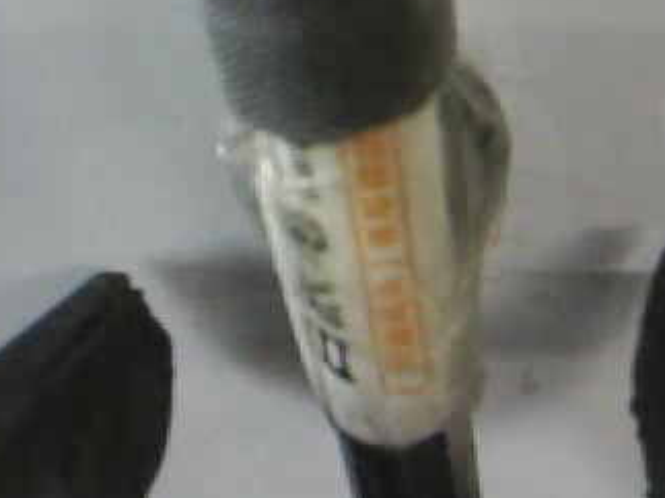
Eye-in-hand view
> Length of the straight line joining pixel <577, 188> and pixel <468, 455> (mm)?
34
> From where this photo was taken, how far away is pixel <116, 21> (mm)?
104
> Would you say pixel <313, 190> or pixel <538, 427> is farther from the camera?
pixel <538, 427>
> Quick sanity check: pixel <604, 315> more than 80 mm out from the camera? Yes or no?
Yes.
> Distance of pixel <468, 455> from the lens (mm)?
117
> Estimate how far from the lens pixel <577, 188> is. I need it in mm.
121
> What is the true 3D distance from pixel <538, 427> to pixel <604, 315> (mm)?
26
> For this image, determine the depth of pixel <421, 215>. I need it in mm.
87
